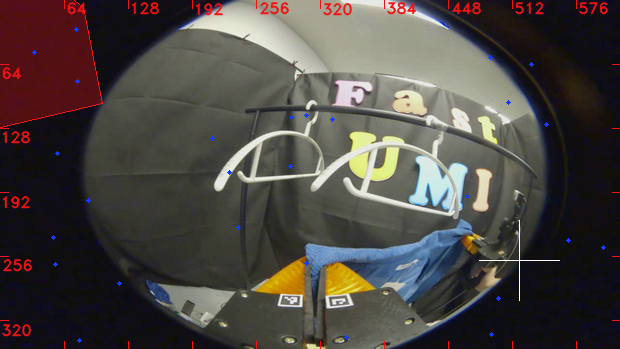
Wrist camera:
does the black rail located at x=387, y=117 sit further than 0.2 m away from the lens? Yes.
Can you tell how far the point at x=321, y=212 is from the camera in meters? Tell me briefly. About 0.921 m from the camera.
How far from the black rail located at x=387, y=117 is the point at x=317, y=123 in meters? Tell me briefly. Roughly 0.811 m in a straight line.
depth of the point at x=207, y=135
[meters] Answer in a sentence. The depth is 0.639 m.
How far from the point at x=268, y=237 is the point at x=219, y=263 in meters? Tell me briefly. Approximately 0.451 m.
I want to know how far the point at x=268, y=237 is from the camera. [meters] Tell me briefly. Maybe 1.064 m.
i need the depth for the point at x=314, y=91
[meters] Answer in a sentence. I'd say 1.033 m.
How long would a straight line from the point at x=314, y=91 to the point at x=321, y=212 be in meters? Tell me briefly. ~1.003 m
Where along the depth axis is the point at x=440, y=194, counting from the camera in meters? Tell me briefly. About 0.634 m.
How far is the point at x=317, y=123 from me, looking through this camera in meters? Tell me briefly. About 1.007 m.
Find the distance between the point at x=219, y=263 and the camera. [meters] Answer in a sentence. That's 0.736 m.
